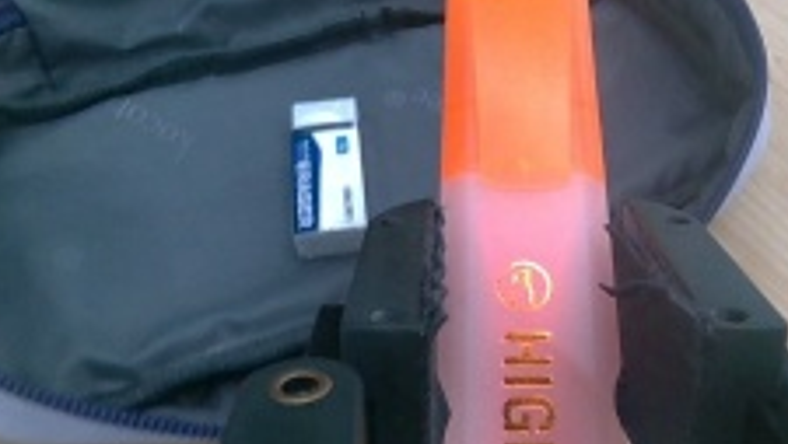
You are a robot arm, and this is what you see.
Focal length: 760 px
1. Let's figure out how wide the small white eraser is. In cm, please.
About 1.7 centimeters
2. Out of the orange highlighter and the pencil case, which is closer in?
The orange highlighter
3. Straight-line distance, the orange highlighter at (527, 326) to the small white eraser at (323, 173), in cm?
About 11.5 centimeters
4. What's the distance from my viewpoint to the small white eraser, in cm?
About 19.2 centimeters
